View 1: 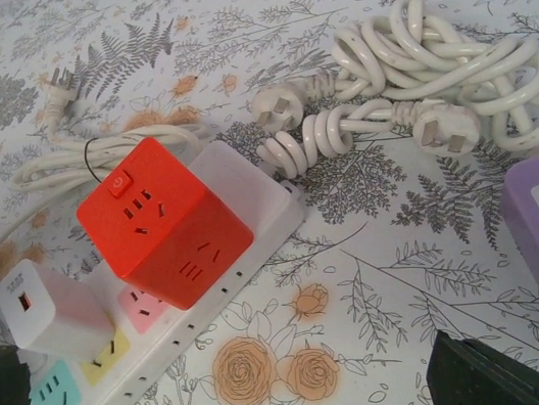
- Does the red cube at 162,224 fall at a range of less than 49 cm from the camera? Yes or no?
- Yes.
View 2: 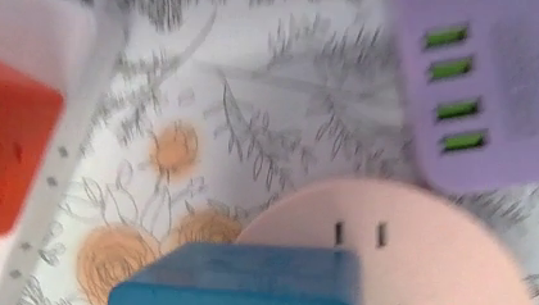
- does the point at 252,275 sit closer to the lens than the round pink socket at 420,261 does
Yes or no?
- Yes.
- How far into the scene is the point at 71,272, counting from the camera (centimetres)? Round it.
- 22 cm.
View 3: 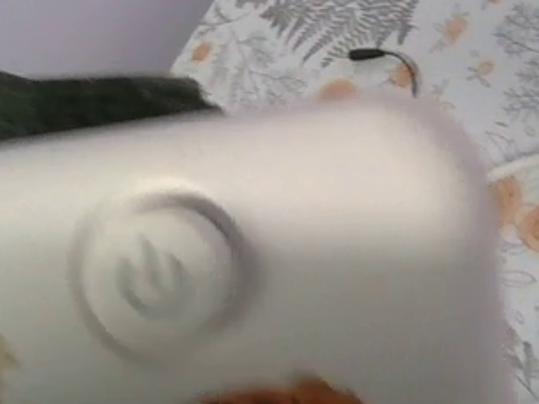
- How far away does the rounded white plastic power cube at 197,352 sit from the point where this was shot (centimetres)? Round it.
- 6 cm.
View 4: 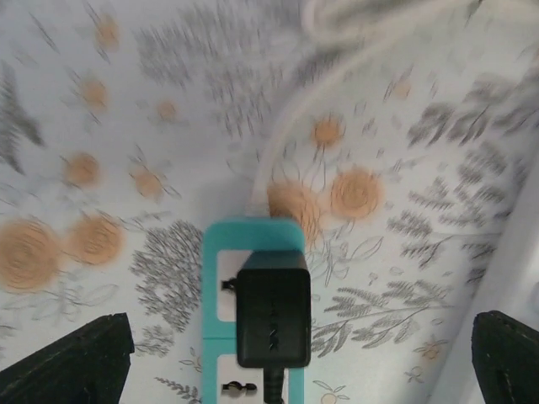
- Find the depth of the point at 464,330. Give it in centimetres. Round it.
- 19 cm.
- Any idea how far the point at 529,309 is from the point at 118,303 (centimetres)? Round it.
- 21 cm.
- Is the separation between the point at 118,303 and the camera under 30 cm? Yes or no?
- Yes.
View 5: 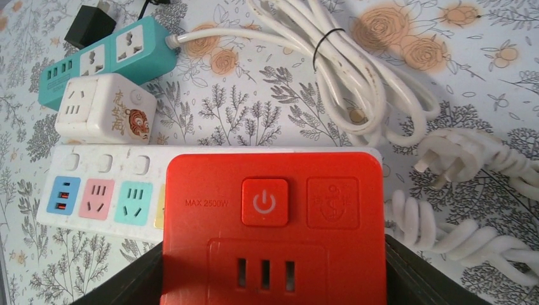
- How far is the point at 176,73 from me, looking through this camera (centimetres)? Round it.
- 28 cm.
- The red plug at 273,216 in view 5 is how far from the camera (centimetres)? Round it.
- 7 cm.
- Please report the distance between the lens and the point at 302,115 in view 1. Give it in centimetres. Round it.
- 29 cm.
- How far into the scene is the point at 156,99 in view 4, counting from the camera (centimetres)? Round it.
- 21 cm.
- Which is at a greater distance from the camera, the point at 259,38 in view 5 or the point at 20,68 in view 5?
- The point at 20,68 in view 5.
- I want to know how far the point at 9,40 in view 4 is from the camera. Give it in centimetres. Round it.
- 21 cm.
